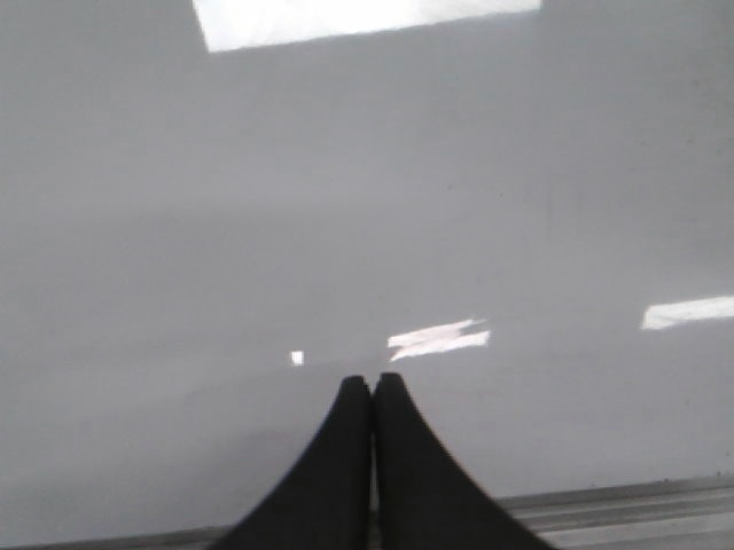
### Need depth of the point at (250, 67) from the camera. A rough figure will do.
Roughly 0.16 metres from the viewpoint.

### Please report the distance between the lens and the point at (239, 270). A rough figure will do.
0.16 metres from the camera.

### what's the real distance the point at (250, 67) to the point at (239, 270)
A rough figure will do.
Looks like 0.06 metres.

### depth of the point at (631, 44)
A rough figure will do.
Somewhere near 0.16 metres.

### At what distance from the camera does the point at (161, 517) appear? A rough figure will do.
Approximately 0.16 metres.

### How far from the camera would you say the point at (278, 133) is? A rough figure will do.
0.16 metres or so.

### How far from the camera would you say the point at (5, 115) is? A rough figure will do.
The depth is 0.16 metres.

